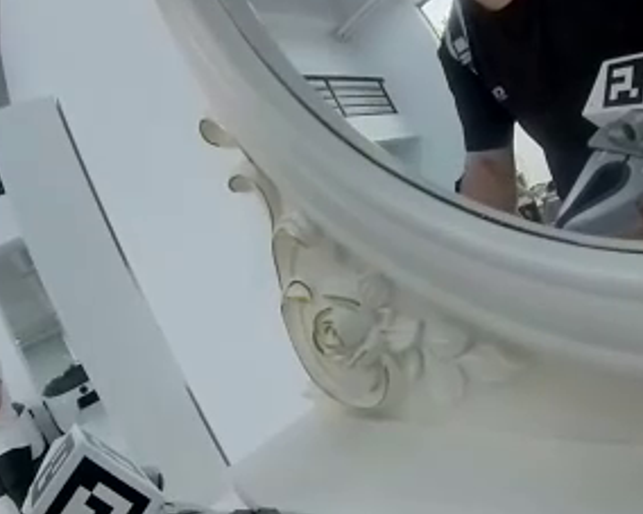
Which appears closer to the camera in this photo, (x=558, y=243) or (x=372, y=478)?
(x=558, y=243)

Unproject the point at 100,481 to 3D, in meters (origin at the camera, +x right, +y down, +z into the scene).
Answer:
(-0.130, 0.129, 0.146)

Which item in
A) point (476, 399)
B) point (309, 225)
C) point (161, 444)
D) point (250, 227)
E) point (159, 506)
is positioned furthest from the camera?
point (161, 444)

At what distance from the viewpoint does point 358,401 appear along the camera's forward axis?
0.295 metres

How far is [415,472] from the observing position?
0.698 feet

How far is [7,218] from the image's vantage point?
93.05 inches

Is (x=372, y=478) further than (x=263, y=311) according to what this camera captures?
No

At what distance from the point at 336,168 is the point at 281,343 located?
0.295m

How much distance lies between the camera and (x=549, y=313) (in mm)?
159

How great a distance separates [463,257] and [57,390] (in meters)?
2.580

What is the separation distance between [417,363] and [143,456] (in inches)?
37.76

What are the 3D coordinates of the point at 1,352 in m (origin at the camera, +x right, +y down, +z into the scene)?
(-2.676, 0.661, 2.028)

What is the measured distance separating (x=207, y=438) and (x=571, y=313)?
42.15 inches

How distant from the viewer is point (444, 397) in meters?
0.233

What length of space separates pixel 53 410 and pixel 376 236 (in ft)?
8.289

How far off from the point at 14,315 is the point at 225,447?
3.691 m

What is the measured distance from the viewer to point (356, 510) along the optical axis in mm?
186

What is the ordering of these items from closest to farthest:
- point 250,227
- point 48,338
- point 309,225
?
point 309,225, point 250,227, point 48,338

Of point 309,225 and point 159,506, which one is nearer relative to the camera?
point 159,506

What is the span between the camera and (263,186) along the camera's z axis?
0.983 ft

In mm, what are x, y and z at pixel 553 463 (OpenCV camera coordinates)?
(149, 115, 170)

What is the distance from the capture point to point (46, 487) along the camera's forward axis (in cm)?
12.9

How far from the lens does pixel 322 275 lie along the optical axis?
0.289 metres
